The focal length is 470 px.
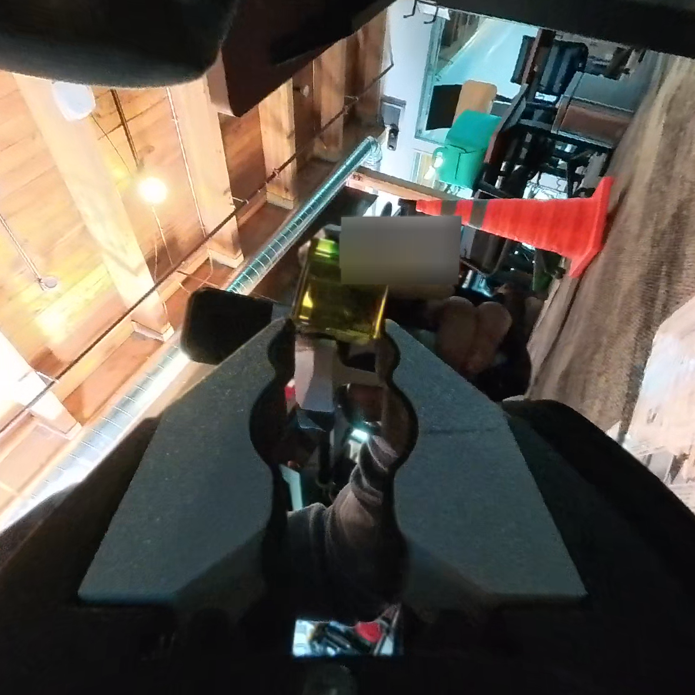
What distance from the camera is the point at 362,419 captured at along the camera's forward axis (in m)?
0.244

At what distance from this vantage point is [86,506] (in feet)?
0.244

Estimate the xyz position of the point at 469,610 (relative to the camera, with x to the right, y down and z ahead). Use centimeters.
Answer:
(1.6, 3.6, 6.3)

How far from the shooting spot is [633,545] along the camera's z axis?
0.070m

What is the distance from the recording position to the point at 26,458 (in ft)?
12.553

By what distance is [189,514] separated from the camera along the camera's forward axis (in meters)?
0.073

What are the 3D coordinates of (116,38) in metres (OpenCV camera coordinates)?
(-0.079, -0.103, 0.163)

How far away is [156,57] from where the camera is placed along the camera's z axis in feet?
0.597

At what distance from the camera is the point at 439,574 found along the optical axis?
2.62 inches

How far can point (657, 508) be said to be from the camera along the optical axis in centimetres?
11.6
